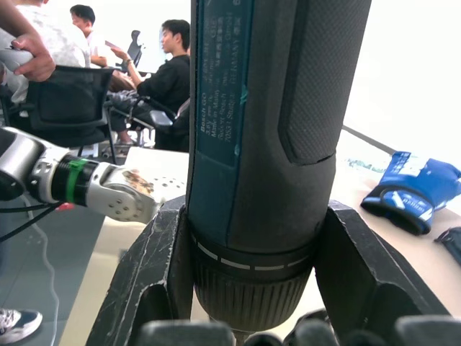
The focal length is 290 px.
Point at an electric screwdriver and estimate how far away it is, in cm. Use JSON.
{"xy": [274, 61], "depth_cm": 5.3}
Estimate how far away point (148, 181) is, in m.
0.338
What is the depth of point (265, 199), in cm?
6.2
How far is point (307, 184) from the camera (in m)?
0.063
